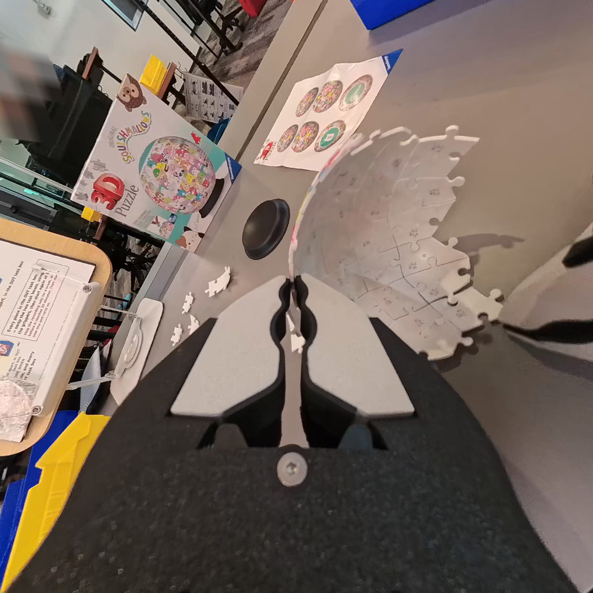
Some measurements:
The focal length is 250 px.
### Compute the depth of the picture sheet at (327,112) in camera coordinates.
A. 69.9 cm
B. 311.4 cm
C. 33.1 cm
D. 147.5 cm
C

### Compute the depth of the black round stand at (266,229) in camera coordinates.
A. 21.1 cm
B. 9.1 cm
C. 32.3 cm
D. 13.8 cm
C

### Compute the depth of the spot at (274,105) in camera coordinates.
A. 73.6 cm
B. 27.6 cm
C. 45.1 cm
C

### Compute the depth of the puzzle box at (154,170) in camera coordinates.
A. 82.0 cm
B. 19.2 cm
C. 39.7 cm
C

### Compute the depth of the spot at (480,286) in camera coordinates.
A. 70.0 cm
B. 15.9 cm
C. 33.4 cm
B

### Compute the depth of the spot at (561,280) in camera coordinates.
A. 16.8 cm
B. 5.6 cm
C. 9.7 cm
C

